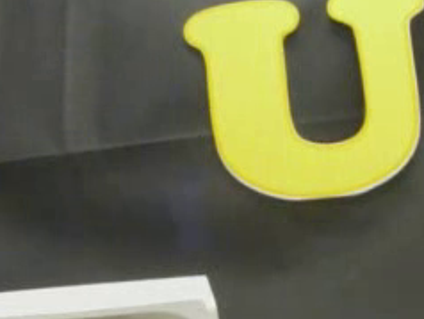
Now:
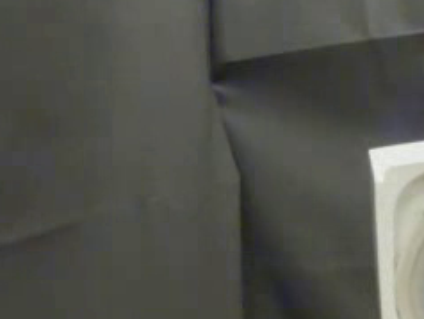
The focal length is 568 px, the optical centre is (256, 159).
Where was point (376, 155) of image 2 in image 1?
out of view
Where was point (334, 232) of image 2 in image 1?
out of view
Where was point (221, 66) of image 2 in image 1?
out of view
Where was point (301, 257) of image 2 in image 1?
out of view
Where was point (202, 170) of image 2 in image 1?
out of view
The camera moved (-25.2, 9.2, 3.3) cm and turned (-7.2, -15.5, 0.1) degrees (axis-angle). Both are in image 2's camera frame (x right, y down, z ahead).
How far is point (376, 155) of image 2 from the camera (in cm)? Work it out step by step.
In image 1: out of view, so can't triangulate
Estimated depth ≈ 45.5 cm
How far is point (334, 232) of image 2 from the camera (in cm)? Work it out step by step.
In image 1: out of view, so can't triangulate
Estimated depth ≈ 97.1 cm
